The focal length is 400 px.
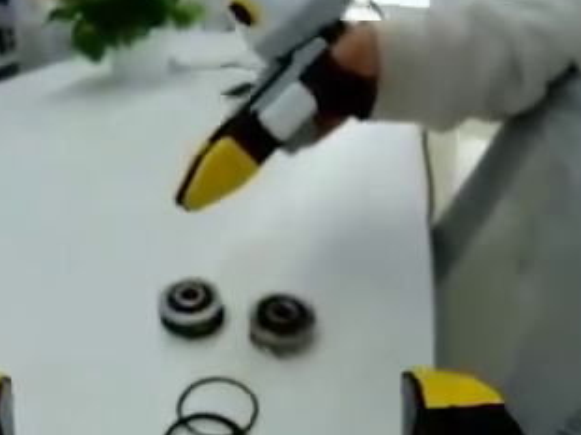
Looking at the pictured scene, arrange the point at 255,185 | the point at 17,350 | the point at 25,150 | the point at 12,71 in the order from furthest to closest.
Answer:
the point at 12,71, the point at 25,150, the point at 255,185, the point at 17,350

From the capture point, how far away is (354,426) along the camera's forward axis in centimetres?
20.0

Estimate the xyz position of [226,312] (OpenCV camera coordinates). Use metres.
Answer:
(-0.042, 0.066, 0.268)

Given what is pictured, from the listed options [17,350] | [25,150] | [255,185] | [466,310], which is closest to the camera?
[17,350]

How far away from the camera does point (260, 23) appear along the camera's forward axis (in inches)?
9.57

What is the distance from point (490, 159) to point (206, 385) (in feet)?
0.981

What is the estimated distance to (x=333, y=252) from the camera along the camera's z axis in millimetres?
336

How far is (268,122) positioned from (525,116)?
0.238m

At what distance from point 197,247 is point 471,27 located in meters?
0.287

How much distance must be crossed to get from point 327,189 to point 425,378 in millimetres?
333

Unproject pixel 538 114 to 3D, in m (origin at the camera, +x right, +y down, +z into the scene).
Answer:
(0.219, -0.081, 0.287)

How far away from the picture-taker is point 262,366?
0.760ft

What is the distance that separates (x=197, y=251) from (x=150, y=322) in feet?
0.281

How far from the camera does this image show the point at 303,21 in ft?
0.750

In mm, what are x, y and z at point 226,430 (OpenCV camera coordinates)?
(-29, 115, 192)

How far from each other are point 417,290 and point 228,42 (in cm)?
135.7

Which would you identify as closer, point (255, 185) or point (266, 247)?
point (266, 247)

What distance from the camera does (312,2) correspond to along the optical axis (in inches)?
8.80

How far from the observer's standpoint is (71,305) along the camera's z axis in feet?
0.831

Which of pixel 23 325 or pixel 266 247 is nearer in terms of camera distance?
pixel 23 325

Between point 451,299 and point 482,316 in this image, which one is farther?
point 451,299

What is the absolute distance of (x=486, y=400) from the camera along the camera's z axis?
0.091 meters

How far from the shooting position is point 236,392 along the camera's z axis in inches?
8.40
